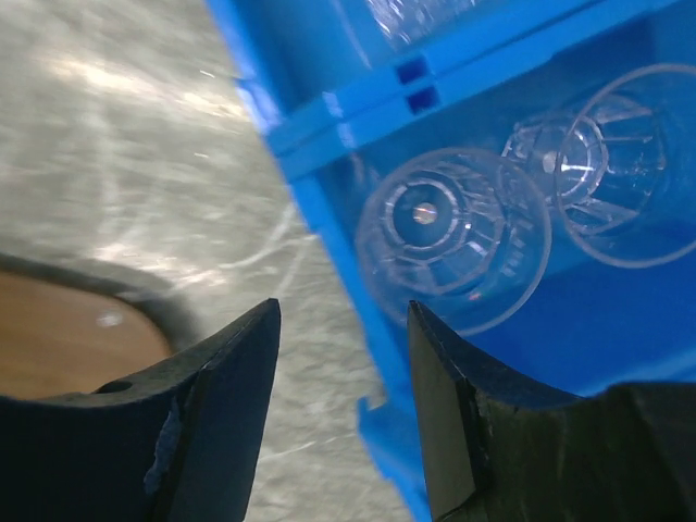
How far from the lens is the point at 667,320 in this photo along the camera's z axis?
19.6cm

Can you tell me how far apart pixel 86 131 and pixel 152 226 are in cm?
6.7

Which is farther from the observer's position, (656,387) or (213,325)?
(213,325)

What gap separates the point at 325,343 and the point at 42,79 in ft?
0.768

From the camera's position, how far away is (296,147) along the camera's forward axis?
0.607 ft

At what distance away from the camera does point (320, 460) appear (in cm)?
31.9

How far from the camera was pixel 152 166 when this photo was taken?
0.262 m

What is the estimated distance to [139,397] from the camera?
65 mm

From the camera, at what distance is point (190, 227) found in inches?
10.70

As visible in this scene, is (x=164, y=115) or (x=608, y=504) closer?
(x=608, y=504)

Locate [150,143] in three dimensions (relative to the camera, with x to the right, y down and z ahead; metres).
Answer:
(-0.125, -0.070, 0.258)

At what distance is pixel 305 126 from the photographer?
16.9 cm

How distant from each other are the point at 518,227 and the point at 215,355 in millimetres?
223

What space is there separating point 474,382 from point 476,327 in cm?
18.7

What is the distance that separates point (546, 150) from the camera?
25.8cm

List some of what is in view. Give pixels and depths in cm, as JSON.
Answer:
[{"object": "cups", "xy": [451, 234], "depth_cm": 27.2}]

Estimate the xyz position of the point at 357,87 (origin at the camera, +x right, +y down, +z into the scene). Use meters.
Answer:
(0.000, -0.059, 0.148)

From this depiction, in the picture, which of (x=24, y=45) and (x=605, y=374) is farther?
(x=24, y=45)
